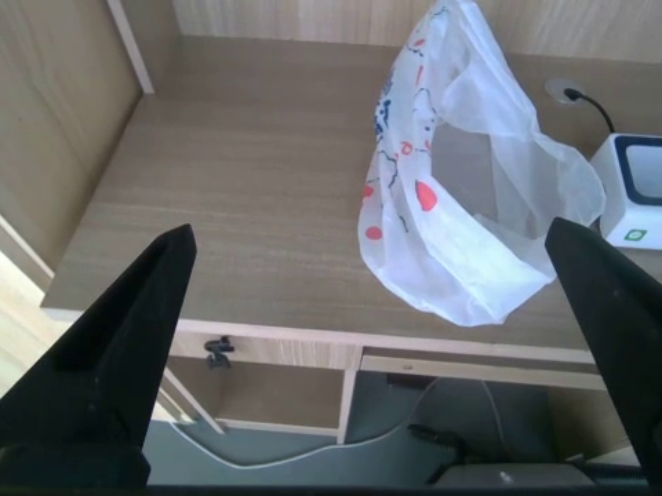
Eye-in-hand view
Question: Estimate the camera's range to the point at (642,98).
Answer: 60.8 cm

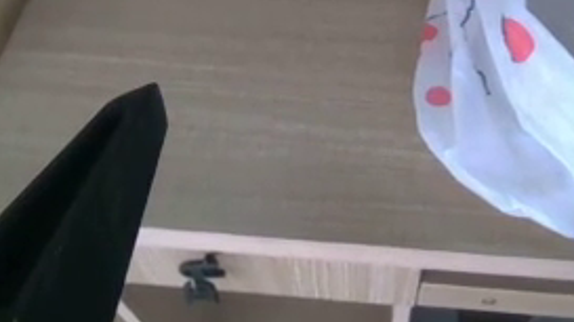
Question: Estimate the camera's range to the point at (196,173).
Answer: 44.4 cm

